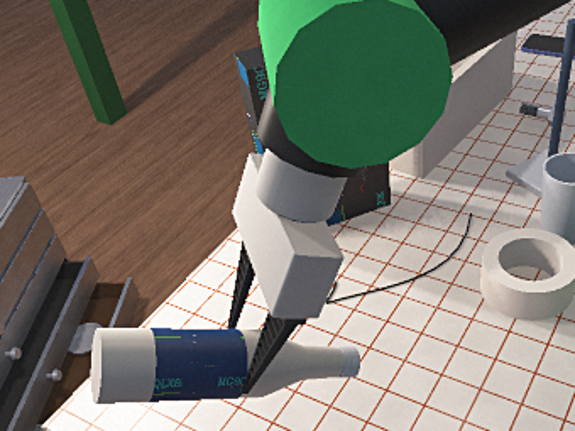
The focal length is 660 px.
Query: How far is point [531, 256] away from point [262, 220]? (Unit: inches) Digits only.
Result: 18.3
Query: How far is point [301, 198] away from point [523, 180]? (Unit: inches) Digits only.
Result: 23.6
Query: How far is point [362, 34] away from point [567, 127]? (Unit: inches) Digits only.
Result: 31.8
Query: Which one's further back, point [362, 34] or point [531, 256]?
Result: point [531, 256]
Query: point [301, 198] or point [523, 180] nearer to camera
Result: point [301, 198]
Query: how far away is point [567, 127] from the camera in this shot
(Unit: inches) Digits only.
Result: 41.5
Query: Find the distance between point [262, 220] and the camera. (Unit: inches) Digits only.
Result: 19.1
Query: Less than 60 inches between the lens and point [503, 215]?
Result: Yes.
